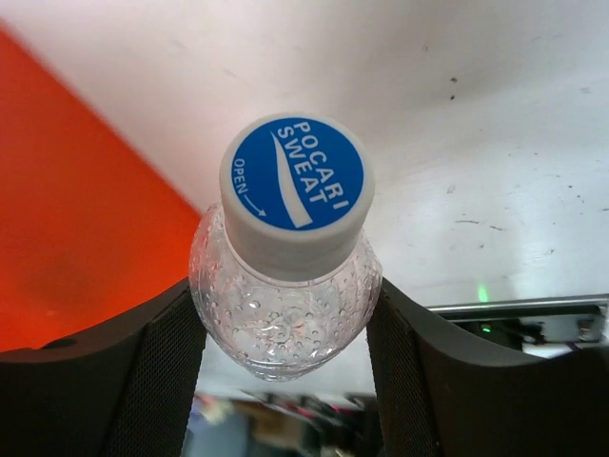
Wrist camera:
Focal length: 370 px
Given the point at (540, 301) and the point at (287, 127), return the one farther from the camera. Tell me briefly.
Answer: Farther: the point at (540, 301)
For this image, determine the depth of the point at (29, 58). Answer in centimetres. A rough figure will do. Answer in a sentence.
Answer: Its depth is about 20 centimeters.
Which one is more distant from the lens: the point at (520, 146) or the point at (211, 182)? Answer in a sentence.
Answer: The more distant is the point at (211, 182).
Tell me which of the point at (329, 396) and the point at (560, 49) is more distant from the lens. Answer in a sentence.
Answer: The point at (329, 396) is further.
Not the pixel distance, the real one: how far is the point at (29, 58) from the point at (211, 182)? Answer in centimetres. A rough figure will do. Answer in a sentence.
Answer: My estimate is 13 centimeters.
